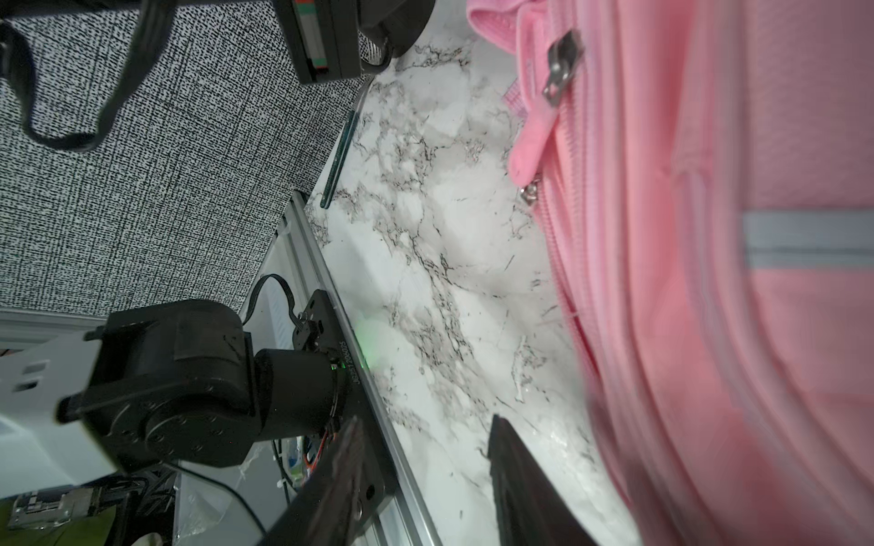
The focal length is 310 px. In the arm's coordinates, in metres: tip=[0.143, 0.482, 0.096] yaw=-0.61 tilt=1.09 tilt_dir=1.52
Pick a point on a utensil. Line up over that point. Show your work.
Utensil: pixel (338, 156)
Where the gripper would land: (547, 428)
Offset right in the image: about -0.224 m
Offset up in the image: about 0.277 m
Image right, in the arm's axes = (cos(yaw), sin(yaw)) = (cos(-0.61), sin(-0.61)) = (0.820, -0.573)
Image up, in the arm's axes = (-sin(yaw), cos(yaw)) = (0.573, 0.820)
Move = offset right * image right + offset up * image up = -0.224 * (0.820, -0.573) + 0.277 * (0.573, 0.820) = (-0.025, 0.355) m
Goal = tip + move = (0.143, 0.482) + (-0.025, 0.355) = (0.118, 0.837) m
Length of the move = sqrt((-0.025)^2 + 0.355^2) = 0.356 m
Lined up before moving (within 0.02 m)? 0.356 >= 0.02, so no
